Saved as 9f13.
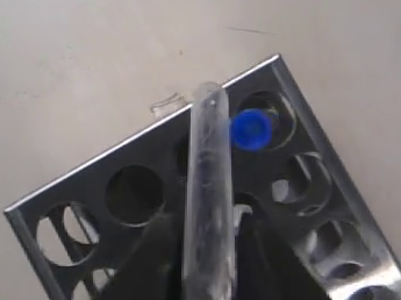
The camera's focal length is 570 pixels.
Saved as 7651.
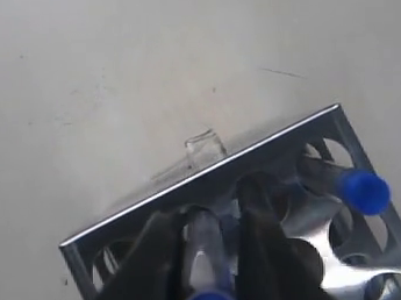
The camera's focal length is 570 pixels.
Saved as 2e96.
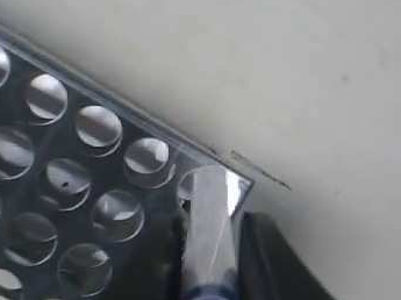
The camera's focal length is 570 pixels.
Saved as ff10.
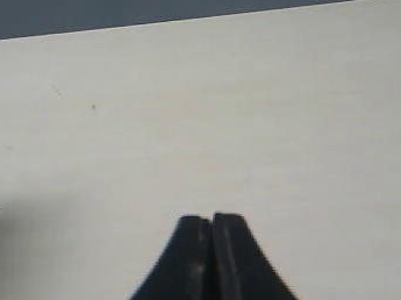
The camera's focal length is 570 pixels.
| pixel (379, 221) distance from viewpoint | 389 mm |
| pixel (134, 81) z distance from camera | 569 mm |
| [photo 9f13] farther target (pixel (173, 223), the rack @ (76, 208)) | the rack @ (76, 208) |
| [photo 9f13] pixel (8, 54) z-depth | 285 mm |
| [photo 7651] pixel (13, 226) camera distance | 278 mm |
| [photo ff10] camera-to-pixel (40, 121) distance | 524 mm |
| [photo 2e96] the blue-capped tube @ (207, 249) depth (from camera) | 129 mm |
